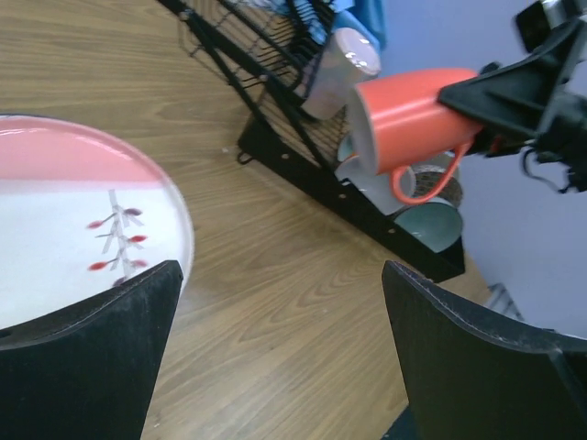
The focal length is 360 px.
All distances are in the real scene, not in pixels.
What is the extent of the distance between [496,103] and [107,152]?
1.109 ft

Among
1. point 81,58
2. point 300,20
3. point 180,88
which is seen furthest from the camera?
point 300,20

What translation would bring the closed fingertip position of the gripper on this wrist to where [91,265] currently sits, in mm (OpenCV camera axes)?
(-152, 13, 127)

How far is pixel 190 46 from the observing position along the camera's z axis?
1.704 ft

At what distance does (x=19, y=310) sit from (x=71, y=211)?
84mm

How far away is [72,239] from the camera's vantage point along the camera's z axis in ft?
0.911

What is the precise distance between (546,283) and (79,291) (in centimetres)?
81.7

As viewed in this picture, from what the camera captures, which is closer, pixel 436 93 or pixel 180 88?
pixel 436 93

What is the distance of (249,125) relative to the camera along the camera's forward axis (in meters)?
0.434

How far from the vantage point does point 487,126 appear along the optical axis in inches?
11.28

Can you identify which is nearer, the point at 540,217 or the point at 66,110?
the point at 66,110

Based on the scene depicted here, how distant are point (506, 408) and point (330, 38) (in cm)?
54.0

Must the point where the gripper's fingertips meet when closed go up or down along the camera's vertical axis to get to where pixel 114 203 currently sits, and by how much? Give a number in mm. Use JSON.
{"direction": "up", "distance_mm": 37}

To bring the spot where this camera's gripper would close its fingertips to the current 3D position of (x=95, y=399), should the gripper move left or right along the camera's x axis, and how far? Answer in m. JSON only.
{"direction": "left", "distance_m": 0.043}

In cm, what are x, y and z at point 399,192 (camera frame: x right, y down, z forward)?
(9.2, -2.8, 32.1)

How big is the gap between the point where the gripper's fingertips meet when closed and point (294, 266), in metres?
0.312

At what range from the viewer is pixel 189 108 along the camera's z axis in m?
0.464

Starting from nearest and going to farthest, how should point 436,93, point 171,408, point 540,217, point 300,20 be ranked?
point 436,93, point 171,408, point 300,20, point 540,217

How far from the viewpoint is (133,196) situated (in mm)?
323

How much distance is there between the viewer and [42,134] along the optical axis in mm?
302

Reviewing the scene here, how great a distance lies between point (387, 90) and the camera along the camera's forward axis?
0.292 metres

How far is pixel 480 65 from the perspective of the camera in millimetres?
715

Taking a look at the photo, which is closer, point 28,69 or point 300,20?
point 28,69

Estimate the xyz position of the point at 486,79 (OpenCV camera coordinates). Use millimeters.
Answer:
(151, -115, 281)

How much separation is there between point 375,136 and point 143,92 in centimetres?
30.2

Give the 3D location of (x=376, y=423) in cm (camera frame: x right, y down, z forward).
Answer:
(9.7, 24.1, 43.1)

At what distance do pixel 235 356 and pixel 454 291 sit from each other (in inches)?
18.64
